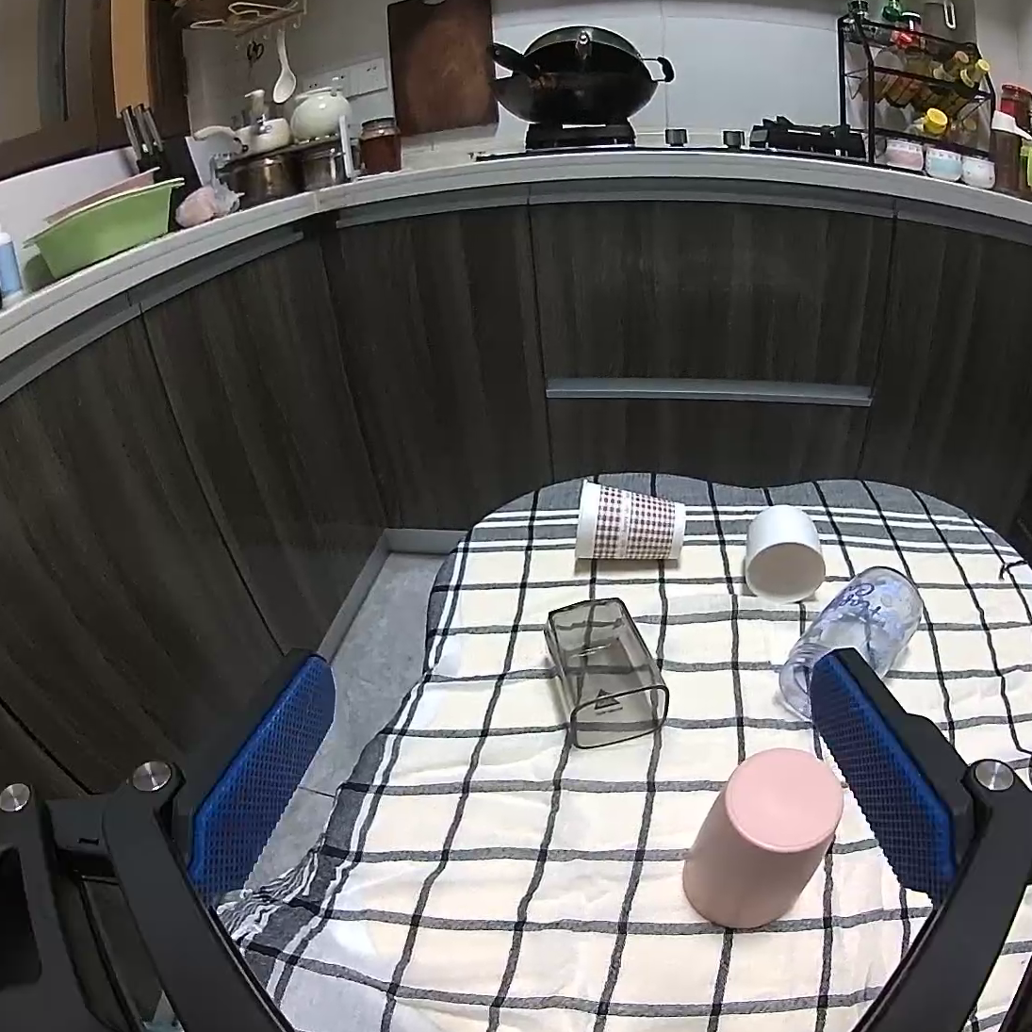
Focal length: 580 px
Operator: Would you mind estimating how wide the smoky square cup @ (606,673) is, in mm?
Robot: About 65 mm
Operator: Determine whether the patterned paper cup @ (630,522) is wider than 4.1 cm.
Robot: Yes
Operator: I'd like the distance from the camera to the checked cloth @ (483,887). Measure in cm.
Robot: About 28.5 cm
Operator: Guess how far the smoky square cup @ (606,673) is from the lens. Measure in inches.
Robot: About 14.0 in
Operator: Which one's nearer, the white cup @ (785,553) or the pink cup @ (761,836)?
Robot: The pink cup
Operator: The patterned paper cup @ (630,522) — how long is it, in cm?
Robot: About 9.4 cm
